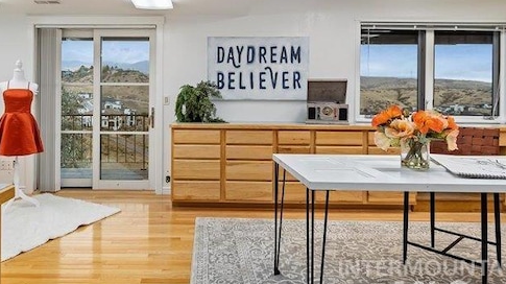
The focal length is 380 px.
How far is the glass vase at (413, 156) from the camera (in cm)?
215.8
